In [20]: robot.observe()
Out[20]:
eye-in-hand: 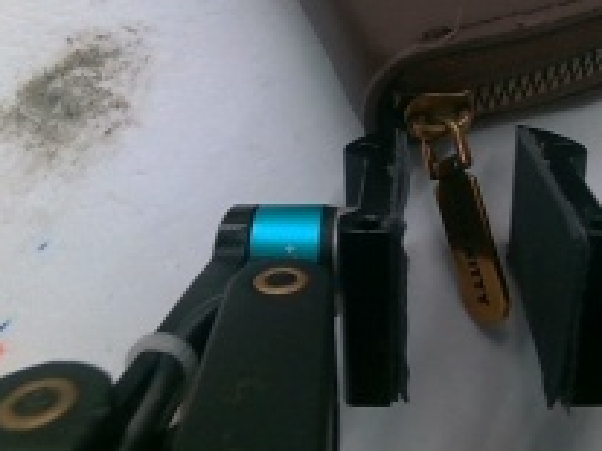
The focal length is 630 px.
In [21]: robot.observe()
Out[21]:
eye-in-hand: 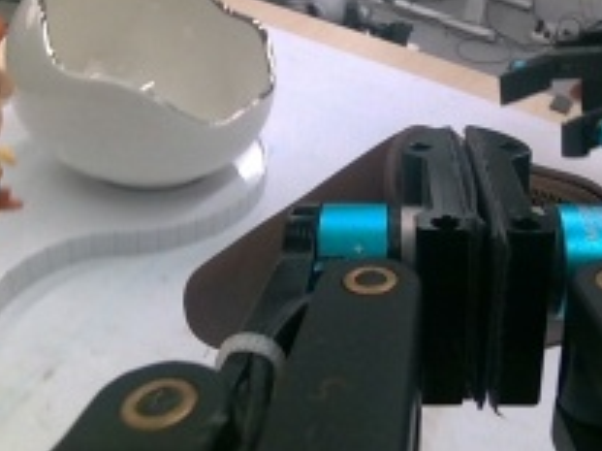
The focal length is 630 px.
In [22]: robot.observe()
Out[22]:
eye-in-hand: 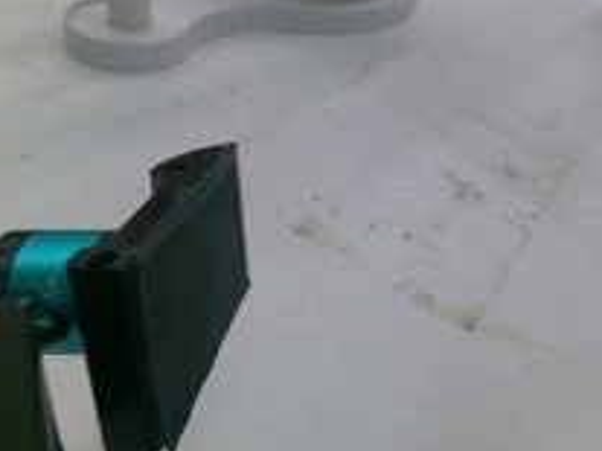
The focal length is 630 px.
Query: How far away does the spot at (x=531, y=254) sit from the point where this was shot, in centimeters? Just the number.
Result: 24.2
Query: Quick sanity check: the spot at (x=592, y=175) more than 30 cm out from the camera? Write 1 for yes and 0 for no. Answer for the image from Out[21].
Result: 1
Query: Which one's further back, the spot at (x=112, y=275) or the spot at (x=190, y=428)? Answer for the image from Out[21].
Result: spot at (x=112, y=275)
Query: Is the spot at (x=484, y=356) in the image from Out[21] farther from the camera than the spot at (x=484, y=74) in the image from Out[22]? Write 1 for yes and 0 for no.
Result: 0
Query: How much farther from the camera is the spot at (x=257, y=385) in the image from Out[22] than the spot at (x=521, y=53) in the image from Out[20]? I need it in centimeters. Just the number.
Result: 9.0
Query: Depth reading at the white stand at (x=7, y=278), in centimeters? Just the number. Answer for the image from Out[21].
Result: 30.6
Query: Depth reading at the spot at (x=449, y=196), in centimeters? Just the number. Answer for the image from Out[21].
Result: 9.1
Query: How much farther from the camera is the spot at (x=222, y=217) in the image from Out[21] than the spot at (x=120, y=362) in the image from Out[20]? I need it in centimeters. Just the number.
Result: 25.2
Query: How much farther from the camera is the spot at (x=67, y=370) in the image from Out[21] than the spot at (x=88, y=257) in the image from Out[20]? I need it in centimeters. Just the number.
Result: 16.3
